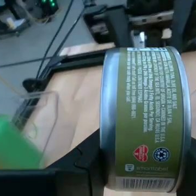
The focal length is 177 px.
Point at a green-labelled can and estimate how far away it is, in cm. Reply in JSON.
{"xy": [144, 117], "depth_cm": 7.3}
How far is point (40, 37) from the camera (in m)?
3.228
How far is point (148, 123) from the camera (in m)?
0.073
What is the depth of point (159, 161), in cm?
7.3
